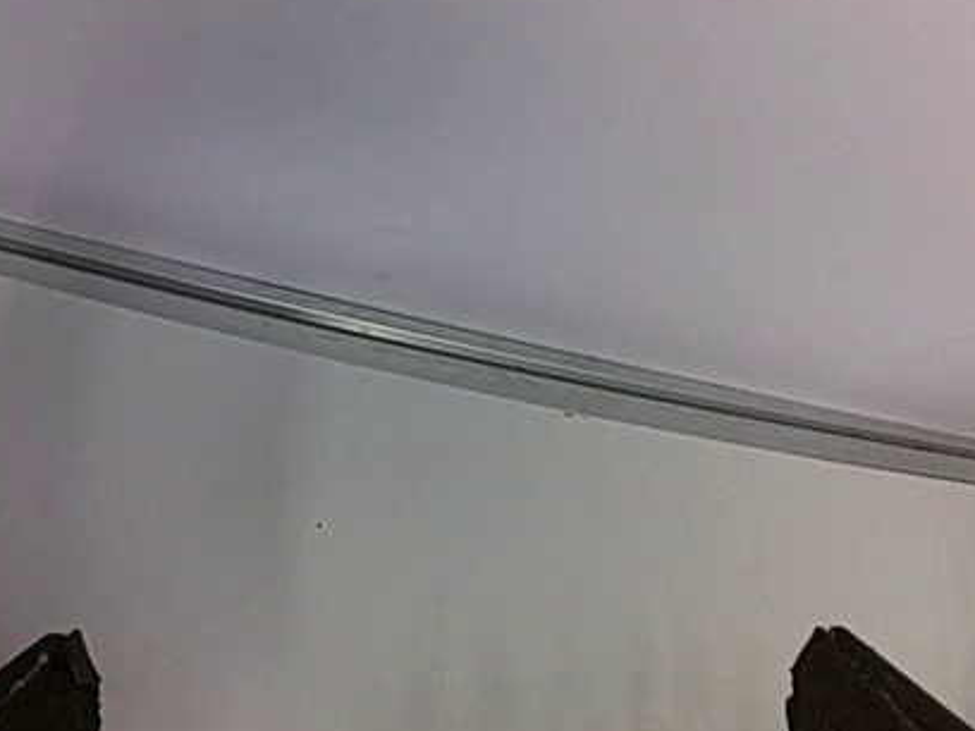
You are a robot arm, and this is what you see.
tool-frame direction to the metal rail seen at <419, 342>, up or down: Down.
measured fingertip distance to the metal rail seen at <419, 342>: 33 cm.
